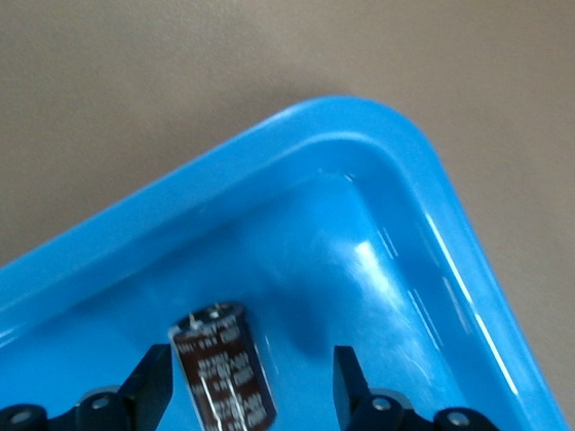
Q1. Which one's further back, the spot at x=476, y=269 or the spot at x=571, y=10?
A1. the spot at x=571, y=10

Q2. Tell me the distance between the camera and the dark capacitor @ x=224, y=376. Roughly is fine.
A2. ~13 cm

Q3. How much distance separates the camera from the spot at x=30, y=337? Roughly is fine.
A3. ~16 cm

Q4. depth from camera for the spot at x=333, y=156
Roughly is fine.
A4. ~14 cm

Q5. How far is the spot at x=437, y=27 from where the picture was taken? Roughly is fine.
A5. ~15 cm

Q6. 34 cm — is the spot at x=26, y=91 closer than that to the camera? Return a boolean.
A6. true

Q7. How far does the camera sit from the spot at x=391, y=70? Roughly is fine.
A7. ~15 cm

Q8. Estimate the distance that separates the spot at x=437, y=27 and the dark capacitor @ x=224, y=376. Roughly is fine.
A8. ~15 cm

